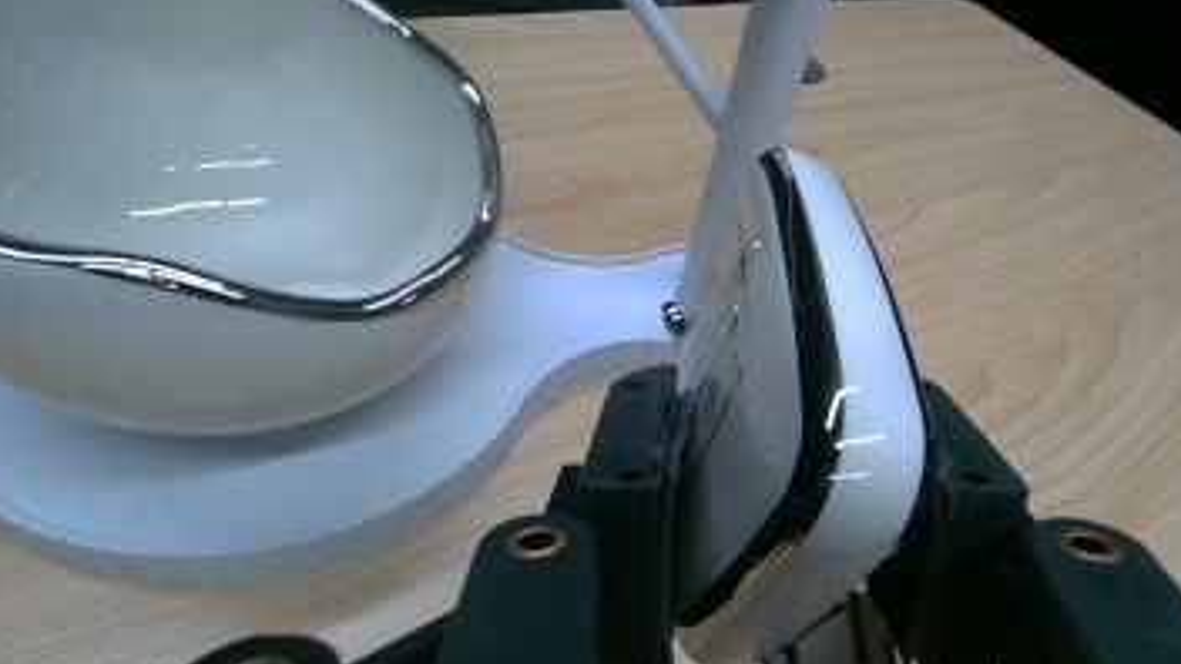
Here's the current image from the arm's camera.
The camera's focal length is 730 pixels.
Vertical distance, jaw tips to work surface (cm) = 11
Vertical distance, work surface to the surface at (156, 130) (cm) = 6
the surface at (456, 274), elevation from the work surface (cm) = 7
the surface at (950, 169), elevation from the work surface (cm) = 0
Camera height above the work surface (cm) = 20
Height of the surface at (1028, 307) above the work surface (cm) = 0
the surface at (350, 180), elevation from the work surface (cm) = 5
